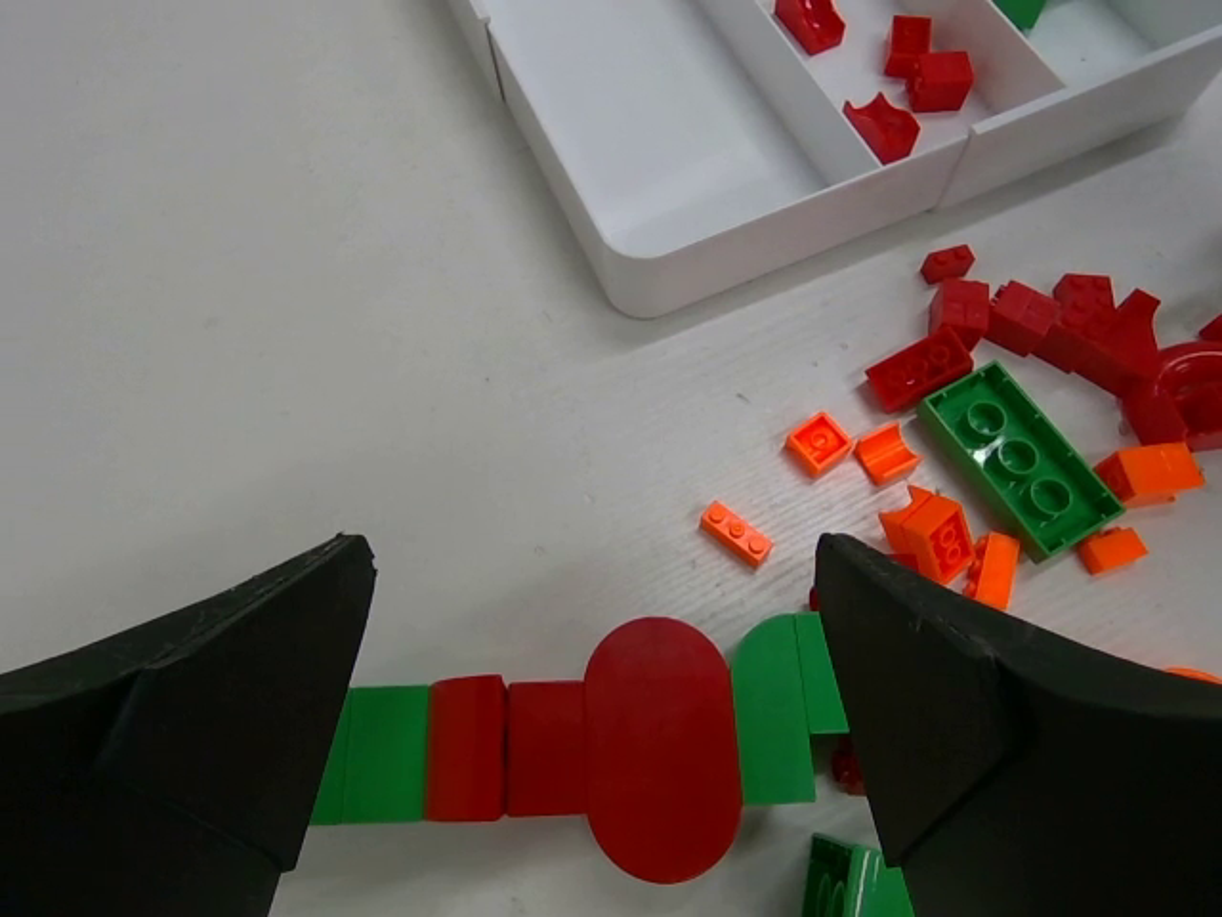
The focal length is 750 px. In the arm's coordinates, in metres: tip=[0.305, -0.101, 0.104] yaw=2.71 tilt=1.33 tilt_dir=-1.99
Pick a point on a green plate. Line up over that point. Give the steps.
Green plate: at (1018, 459)
Where the gripper would land: (607, 617)
Offset right in the picture ≈ 0.135 m
Offset up in the picture ≈ 0.058 m
Picture right, in the arm's axes = (cos(yaw), sin(yaw)) = (cos(2.71), sin(2.71)) = (-0.908, 0.418)
Picture up, in the arm's axes = (-sin(yaw), cos(yaw)) = (-0.418, -0.908)
Move = offset right * picture right + offset up * picture up = 0.135 * (-0.908, 0.418) + 0.058 * (-0.418, -0.908) = (-0.147, 0.004) m
Target = tip + move = (0.305, -0.101) + (-0.147, 0.004) = (0.158, -0.097) m
Distance to move = sqrt((-0.147)^2 + 0.004^2) = 0.147 m
Lined up before the move (within 0.02 m)? 0.147 >= 0.02, so no
